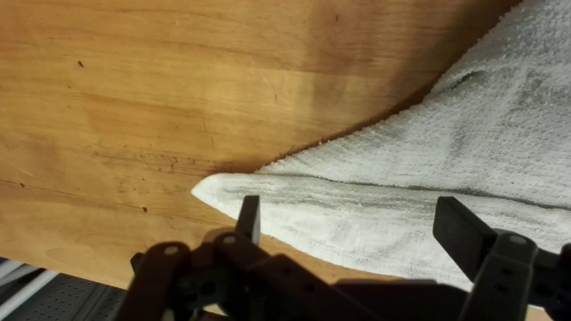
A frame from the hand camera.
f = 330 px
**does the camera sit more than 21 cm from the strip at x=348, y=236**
yes

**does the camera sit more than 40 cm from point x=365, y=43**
no

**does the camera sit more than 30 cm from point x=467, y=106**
no

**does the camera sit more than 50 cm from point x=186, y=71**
no

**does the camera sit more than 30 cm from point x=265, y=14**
no

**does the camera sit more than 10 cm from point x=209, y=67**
yes

